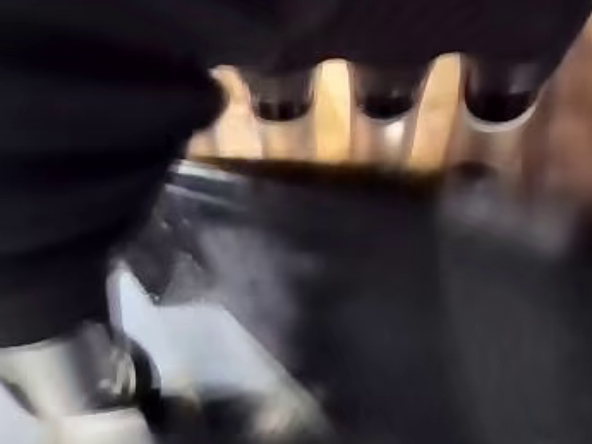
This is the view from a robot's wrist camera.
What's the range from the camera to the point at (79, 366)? 9.3 cm
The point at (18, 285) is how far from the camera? 7.5 cm
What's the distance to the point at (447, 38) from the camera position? 8.3 cm
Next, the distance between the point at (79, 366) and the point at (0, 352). 1.3 cm
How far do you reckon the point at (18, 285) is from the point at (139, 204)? 2.0 cm
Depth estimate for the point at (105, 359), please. 9.9 cm
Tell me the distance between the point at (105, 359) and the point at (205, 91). 5.7 cm
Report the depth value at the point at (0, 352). 8.6 cm
